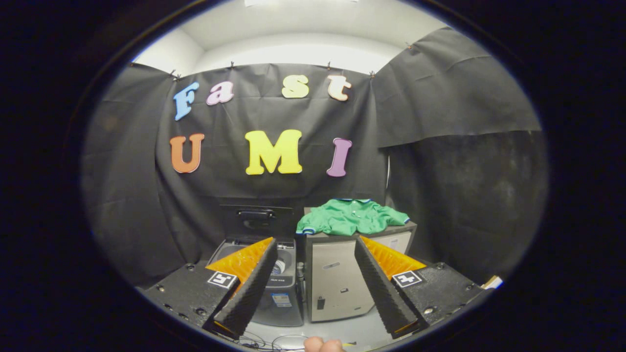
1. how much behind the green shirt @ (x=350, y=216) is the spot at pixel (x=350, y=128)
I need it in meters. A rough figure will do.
It's 0.52 m farther away.
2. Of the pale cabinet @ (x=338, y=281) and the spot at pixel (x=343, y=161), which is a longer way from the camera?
The spot at pixel (x=343, y=161) is the farther one.
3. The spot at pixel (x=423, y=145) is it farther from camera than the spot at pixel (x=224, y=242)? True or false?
true
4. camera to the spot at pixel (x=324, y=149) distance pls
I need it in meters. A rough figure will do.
Roughly 1.05 m.
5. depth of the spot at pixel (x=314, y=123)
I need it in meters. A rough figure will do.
Depth: 1.01 m.
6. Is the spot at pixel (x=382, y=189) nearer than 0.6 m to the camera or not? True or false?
false
